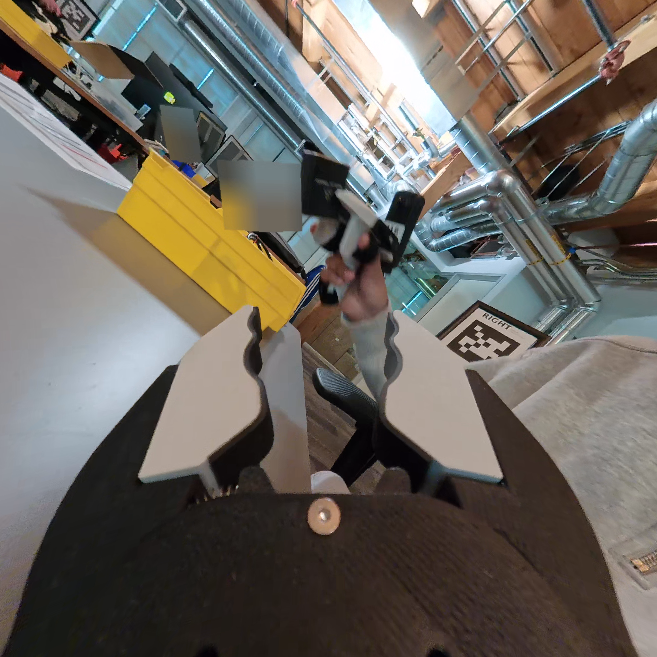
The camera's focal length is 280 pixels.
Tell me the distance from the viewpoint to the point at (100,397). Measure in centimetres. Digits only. 14.6
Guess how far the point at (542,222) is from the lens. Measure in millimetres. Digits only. 2325
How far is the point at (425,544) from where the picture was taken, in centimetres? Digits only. 4.7
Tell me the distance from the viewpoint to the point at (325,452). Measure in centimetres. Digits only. 202.6
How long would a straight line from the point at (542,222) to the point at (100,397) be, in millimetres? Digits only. 3052
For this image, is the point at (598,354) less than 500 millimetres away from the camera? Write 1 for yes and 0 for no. 1
